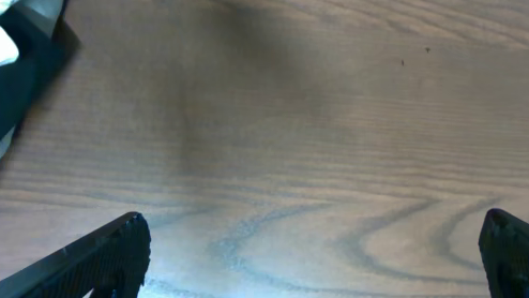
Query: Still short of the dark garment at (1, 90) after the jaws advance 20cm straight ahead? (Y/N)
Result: N
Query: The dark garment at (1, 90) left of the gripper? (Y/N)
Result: Y
